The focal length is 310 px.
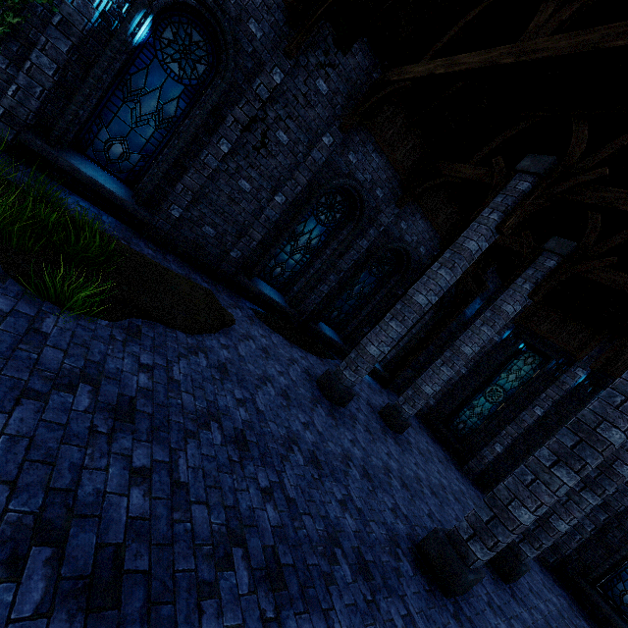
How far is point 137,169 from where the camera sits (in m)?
7.35

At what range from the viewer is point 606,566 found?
8.77m

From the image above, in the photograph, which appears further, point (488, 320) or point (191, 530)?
point (488, 320)

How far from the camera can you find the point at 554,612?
23.1 ft

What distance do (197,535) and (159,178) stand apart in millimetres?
7019

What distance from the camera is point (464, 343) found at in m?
9.24

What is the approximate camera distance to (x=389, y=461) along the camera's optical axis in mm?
7281

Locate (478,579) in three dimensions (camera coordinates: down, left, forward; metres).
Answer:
(3.97, -2.46, 4.69)

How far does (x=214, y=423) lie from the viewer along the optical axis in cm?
400

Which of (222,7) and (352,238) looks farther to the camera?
(352,238)

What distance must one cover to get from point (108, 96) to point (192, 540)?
821 centimetres

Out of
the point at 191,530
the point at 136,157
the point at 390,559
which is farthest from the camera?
the point at 136,157

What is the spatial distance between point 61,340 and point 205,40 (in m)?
6.99

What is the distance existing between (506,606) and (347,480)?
3837 mm

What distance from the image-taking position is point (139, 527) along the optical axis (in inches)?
95.0

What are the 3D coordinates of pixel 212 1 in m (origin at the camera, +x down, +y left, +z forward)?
(-6.13, 1.99, 6.16)

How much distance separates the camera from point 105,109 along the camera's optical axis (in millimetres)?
6625

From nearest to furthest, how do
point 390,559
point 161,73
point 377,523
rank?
1. point 390,559
2. point 377,523
3. point 161,73

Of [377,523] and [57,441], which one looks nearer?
[57,441]

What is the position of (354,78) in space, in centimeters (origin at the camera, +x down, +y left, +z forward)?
(-587, -101, 781)

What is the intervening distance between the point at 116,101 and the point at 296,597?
8.96 meters

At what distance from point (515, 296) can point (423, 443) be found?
5818 mm

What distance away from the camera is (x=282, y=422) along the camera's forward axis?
5238 millimetres
